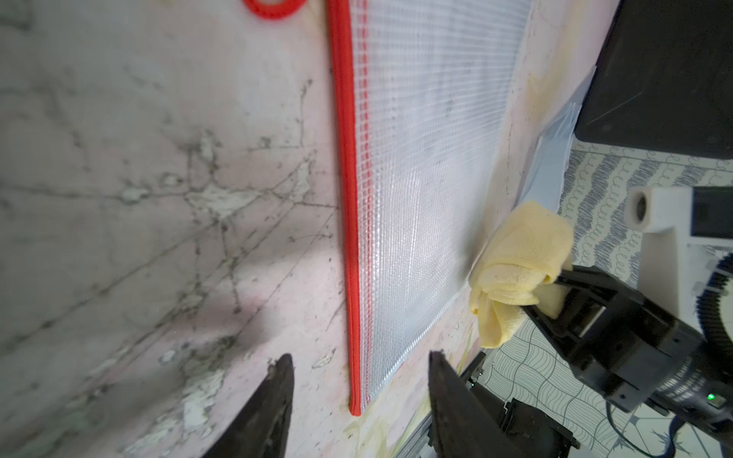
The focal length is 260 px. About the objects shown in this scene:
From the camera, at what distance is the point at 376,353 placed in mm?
167

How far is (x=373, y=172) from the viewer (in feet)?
0.36

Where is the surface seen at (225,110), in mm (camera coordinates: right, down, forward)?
(-35, -27, 66)

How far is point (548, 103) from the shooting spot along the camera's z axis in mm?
275

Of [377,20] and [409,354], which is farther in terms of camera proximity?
[409,354]

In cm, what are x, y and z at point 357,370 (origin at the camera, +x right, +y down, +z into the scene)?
(-0.2, 8.3, 15.5)

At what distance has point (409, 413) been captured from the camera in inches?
10.88

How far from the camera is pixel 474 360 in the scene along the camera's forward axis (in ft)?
1.52

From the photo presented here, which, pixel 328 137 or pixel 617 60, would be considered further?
pixel 617 60

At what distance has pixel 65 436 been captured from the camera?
2.51 inches

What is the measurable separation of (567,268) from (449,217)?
11.1cm

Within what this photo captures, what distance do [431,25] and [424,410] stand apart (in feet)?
1.22

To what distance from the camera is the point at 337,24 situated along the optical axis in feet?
0.26

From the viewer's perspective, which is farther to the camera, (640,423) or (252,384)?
(640,423)

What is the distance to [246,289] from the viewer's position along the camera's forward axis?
0.09 m

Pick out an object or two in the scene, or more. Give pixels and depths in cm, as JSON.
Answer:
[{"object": "yellow cloth", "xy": [520, 257], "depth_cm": 18.9}]

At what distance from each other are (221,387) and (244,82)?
3.76 inches

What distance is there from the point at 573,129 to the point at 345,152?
53.4 centimetres
